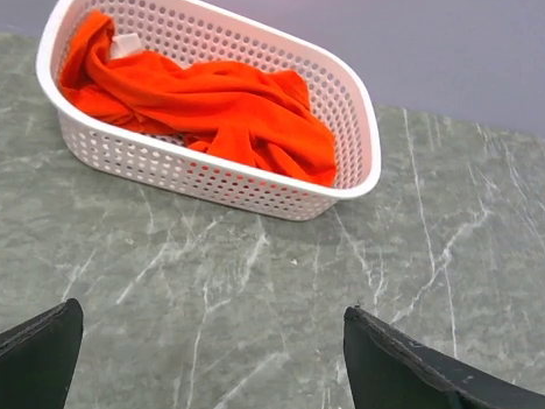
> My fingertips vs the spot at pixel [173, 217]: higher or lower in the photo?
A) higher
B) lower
B)
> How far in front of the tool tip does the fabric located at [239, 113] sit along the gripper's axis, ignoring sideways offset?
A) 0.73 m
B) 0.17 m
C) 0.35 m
C)
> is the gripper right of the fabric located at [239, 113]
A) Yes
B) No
B)
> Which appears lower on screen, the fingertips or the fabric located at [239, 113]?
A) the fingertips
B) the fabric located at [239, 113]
A)
